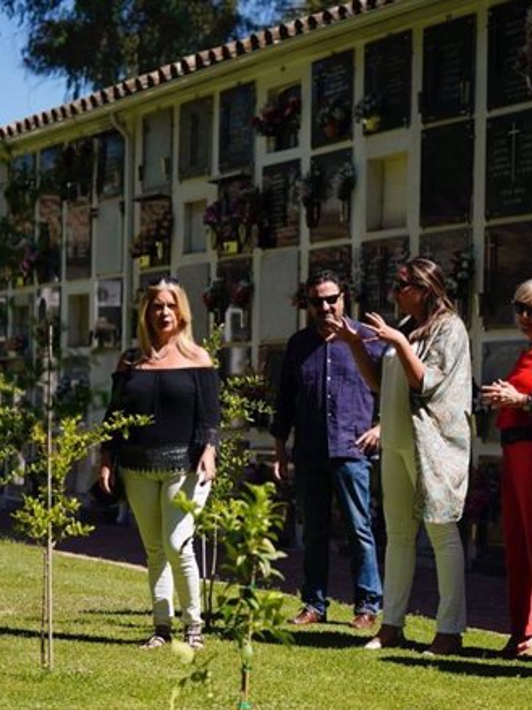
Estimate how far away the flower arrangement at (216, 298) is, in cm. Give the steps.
Edge pixels: (216, 278), (216, 314)
Physical span ≈ 37.8 cm
Span in pixels = 314 − 278 = 36 px
Focal length ≈ 1690 px
Depth = focal length × physical span ÷ span in pixels = 1690 × 37.8 ÷ 36 = 1774.5 cm
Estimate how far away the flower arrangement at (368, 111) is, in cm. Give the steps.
Edge pixels: (368, 94), (368, 133)
Physical span ≈ 36.4 cm
Span in pixels = 133 − 94 = 39 px
Depth = focal length × physical span ÷ span in pixels = 1690 × 36.4 ÷ 39 = 1577.3 cm
